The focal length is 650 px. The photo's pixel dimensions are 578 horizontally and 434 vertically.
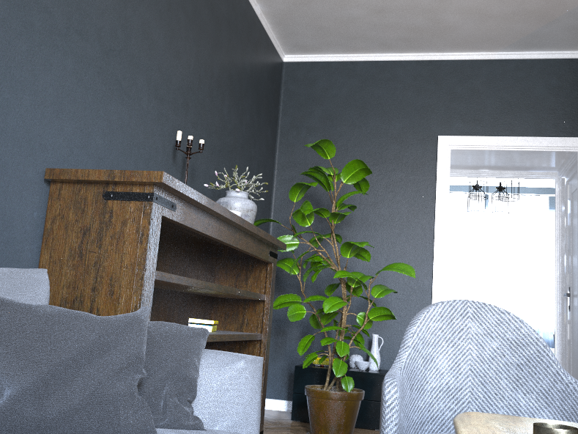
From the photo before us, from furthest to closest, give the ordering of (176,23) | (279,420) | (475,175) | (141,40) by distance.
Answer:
(475,175) → (279,420) → (176,23) → (141,40)

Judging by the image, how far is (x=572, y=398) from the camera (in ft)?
6.11

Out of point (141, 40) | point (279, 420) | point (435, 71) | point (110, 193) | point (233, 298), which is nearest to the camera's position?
point (110, 193)

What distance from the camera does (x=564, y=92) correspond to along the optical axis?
5.15 meters

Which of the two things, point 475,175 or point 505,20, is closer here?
point 505,20

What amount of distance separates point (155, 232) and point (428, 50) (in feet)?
12.4

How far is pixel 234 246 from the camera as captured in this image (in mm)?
3176

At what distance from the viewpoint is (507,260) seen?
939 cm

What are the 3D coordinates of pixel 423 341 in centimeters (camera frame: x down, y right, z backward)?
(38, 41, -197)

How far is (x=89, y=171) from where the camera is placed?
2.28 m

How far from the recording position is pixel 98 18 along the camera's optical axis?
2656 mm

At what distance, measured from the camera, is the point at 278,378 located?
17.2 feet

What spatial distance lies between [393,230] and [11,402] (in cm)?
423

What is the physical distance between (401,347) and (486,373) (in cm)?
30

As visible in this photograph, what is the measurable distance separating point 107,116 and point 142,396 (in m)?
1.51

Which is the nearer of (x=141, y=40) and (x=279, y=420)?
(x=141, y=40)

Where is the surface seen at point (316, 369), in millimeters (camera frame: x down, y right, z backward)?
(1090, 195, -4683)

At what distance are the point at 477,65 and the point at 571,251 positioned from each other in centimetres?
181

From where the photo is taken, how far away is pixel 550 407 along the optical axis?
1914 millimetres

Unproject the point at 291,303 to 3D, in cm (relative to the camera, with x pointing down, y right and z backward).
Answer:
(60, 2, -448)

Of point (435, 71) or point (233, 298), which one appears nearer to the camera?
point (233, 298)

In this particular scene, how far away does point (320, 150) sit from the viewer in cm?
438

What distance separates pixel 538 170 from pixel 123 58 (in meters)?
4.31
